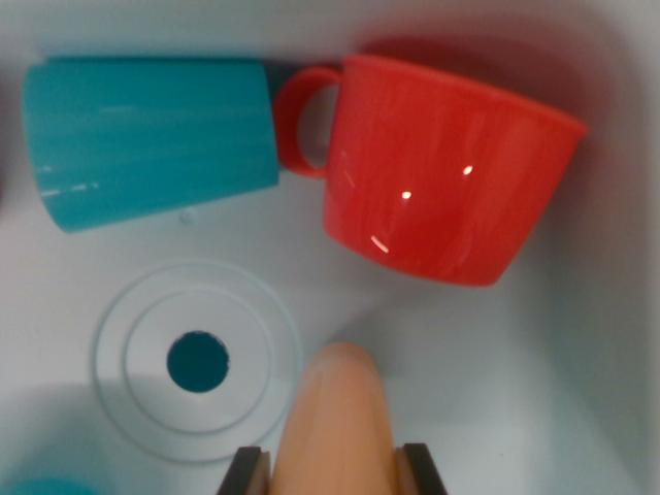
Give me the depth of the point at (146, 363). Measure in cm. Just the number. 18.3
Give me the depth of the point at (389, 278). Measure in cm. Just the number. 18.3
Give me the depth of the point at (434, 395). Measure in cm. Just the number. 18.6
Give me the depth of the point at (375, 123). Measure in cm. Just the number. 13.6
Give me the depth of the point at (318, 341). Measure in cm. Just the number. 18.5
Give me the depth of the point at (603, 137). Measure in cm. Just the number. 13.9
